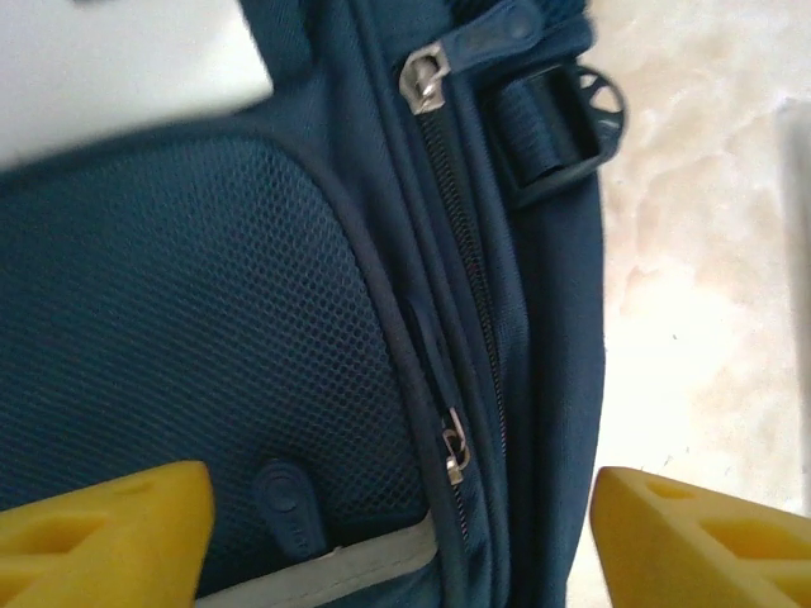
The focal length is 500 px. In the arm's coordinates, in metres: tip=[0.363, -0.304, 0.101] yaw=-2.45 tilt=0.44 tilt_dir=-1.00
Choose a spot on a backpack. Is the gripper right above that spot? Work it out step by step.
Backpack: at (325, 291)
Going straight down, the gripper lands at: (397, 463)
Offset right in the picture: about -0.016 m
Offset up in the picture: about 0.038 m
Picture right, in the arm's axes = (cos(yaw), sin(yaw)) = (cos(-2.45), sin(-2.45)) = (-0.770, -0.638)
Picture up, in the arm's axes = (-sin(yaw), cos(yaw)) = (0.638, -0.770)
Move = offset right * picture right + offset up * picture up = -0.016 * (-0.770, -0.638) + 0.038 * (0.638, -0.770) = (0.037, -0.019) m
New position = tip + move = (0.363, -0.304) + (0.037, -0.019) = (0.400, -0.323) m
Length of the move = sqrt(0.037^2 + (-0.019)^2) = 0.042 m
Lined up (within 0.02 m)? 0.042 >= 0.02, so no
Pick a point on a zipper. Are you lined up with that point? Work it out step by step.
Zipper: at (508, 31)
Going straight down, the gripper lands at: (397, 463)
Offset right in the picture: about 0.028 m
Offset up in the picture: about 0.105 m
Picture right, in the arm's axes = (cos(yaw), sin(yaw)) = (cos(-2.45), sin(-2.45)) = (-0.770, -0.638)
Picture up, in the arm's axes = (-sin(yaw), cos(yaw)) = (0.638, -0.770)
Move = offset right * picture right + offset up * picture up = 0.028 * (-0.770, -0.638) + 0.105 * (0.638, -0.770) = (0.045, -0.099) m
New position = tip + move = (0.363, -0.304) + (0.045, -0.099) = (0.408, -0.403) m
Length of the move = sqrt(0.045^2 + (-0.099)^2) = 0.109 m
Lined up (within 0.02 m)? 0.109 >= 0.02, so no
